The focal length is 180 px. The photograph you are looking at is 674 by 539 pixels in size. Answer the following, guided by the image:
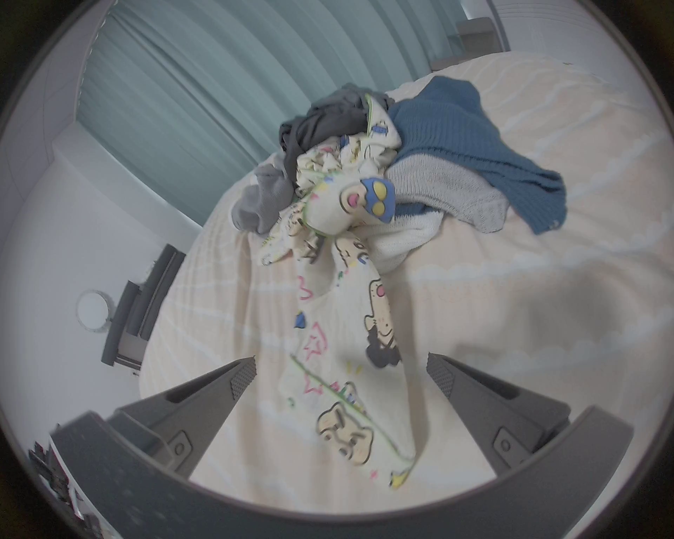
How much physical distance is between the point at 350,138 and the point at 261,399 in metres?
0.371

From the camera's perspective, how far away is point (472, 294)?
0.121 meters

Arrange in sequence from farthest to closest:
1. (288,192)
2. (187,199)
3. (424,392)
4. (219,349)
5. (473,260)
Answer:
(187,199) → (288,192) → (219,349) → (473,260) → (424,392)

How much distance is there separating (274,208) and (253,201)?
0.040 meters

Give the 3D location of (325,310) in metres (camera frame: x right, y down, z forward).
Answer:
(-0.009, 0.034, 0.149)

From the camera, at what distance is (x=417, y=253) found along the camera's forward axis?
0.540 ft

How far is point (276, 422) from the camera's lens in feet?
0.478

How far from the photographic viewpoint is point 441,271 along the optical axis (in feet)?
0.475

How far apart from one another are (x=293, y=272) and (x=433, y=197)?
0.637 ft

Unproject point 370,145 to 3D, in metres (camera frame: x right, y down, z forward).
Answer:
(0.038, -0.137, 0.174)

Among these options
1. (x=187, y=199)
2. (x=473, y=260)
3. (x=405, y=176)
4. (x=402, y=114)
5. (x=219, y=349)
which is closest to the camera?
(x=473, y=260)

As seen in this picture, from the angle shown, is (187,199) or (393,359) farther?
(187,199)

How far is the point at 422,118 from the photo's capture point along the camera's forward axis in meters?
0.162

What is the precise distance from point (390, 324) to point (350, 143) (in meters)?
0.244

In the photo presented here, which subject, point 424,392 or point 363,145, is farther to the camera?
point 363,145

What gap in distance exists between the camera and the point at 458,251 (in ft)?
0.474

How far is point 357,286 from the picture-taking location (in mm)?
130

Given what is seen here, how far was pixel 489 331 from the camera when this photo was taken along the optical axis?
10.2 centimetres

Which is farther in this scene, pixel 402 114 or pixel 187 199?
pixel 187 199

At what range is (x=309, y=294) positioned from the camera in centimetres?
15.1

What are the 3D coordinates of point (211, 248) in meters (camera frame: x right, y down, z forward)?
(-0.467, -0.078, 0.591)

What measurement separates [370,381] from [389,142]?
0.746 ft

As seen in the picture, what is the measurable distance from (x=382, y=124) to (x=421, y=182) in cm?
8.5
